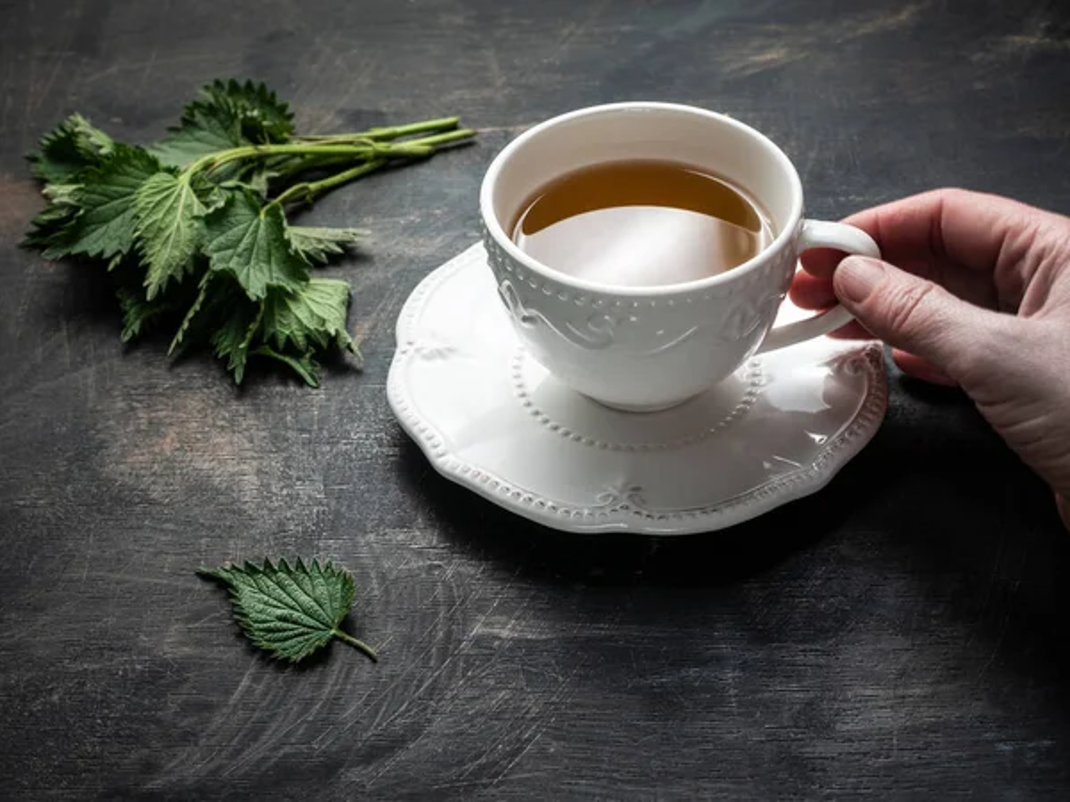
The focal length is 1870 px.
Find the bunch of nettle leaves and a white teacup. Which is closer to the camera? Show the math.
Bunch of nettle leaves: at (216, 220), depth: about 64.1 cm
White teacup: at (669, 314), depth: about 53.6 cm
Depths: 53.6 < 64.1
Closer to the camera: white teacup
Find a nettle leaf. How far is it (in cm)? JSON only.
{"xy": [289, 605], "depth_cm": 55.9}
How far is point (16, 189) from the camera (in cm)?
71.3
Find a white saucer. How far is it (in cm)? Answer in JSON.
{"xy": [605, 444], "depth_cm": 58.2}
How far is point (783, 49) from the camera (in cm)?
77.4
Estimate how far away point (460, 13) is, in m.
0.806
